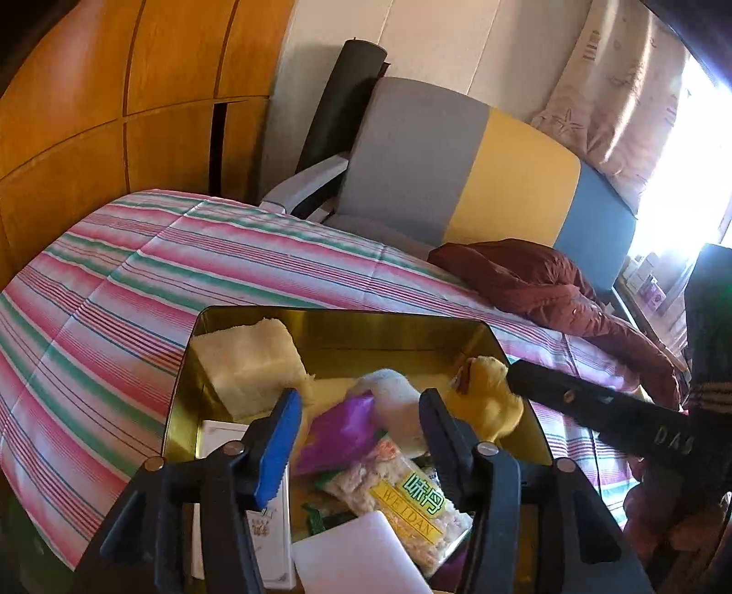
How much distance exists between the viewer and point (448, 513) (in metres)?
0.145

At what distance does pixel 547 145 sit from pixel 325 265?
880mm

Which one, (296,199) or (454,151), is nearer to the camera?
(296,199)

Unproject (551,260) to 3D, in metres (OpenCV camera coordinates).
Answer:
(0.378, -0.116, 0.455)

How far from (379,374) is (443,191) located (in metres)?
0.776

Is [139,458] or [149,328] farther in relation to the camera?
[149,328]

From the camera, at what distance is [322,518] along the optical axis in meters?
0.145

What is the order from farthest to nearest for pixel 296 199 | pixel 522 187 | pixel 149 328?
1. pixel 522 187
2. pixel 296 199
3. pixel 149 328

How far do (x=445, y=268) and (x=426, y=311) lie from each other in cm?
12.3

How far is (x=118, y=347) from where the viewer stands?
0.663 ft

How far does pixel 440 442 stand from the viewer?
88mm

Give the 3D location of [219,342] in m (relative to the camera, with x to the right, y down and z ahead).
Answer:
(-0.097, 0.016, 0.177)

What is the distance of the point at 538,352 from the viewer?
0.346 metres

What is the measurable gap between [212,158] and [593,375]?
49.11 inches

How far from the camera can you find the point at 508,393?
161 mm

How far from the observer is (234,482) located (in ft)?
0.199

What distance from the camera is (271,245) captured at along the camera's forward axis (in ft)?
1.204
